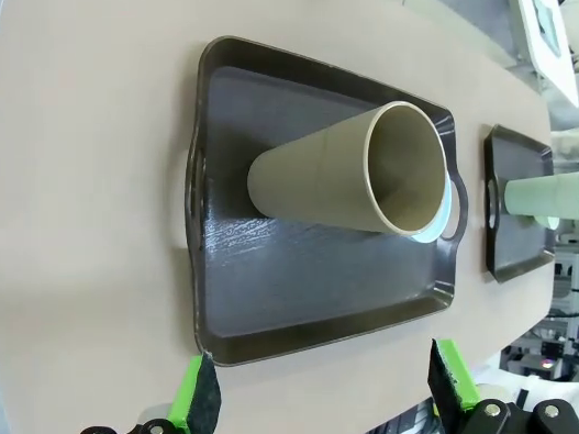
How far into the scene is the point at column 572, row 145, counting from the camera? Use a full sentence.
In this image, the depth of the point at column 572, row 145 is roughly 205.5 cm.
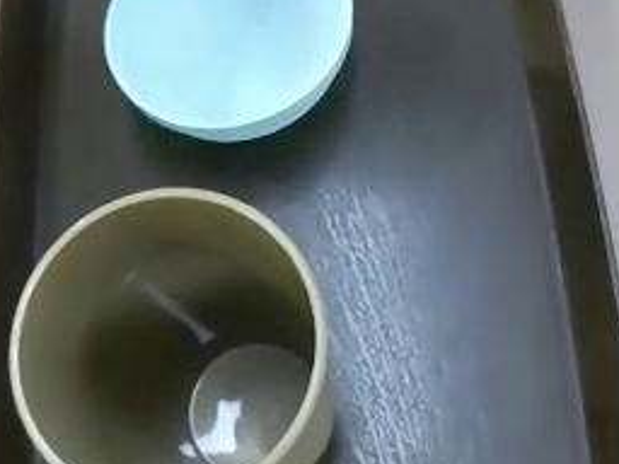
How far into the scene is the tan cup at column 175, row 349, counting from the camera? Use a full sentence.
In this image, the depth of the tan cup at column 175, row 349 is roughly 34.1 cm.
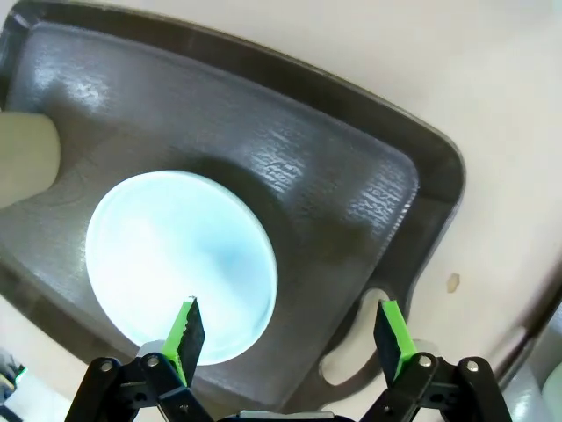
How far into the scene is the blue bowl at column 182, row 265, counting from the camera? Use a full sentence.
In this image, the depth of the blue bowl at column 182, row 265 is roughly 16.2 cm.
